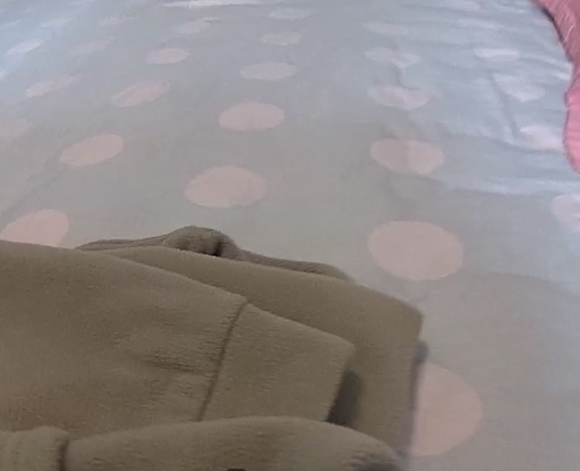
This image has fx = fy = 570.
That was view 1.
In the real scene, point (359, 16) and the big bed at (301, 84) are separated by 35cm, point to point.
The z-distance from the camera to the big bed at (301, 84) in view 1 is 73cm.
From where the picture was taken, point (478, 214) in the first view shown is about 49cm away.
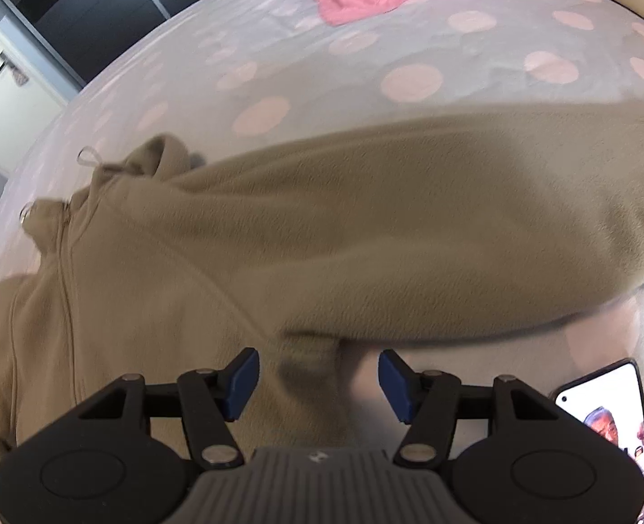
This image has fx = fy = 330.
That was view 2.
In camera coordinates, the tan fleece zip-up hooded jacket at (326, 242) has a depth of 23cm.
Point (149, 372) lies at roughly 22cm from the camera.
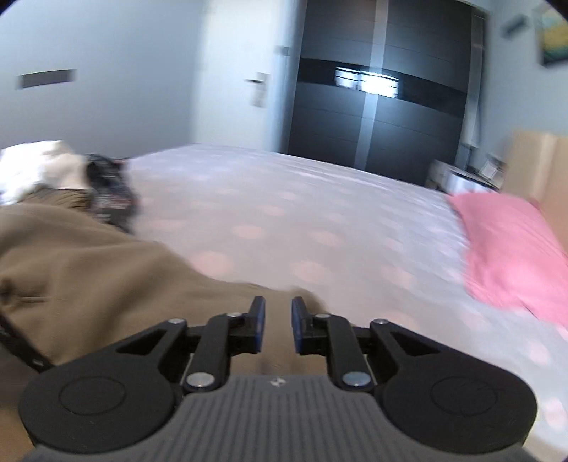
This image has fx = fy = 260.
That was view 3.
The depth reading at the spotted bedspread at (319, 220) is 68cm.
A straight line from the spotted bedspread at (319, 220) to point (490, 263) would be 46cm long.
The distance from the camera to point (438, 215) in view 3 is 89cm.
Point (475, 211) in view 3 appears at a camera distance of 77cm.
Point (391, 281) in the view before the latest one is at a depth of 18cm.
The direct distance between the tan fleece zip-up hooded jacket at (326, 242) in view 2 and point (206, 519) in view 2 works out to 20cm.
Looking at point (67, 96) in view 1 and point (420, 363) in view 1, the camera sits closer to point (420, 363) in view 1.
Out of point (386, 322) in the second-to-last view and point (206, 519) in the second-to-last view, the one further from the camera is point (386, 322) in the second-to-last view.
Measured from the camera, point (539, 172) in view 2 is 20cm away.
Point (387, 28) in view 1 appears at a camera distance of 93cm.
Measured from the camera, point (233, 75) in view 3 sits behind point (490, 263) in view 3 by 168cm.
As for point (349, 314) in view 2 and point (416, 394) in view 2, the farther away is point (349, 314) in view 2.
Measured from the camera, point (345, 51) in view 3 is 184cm away.
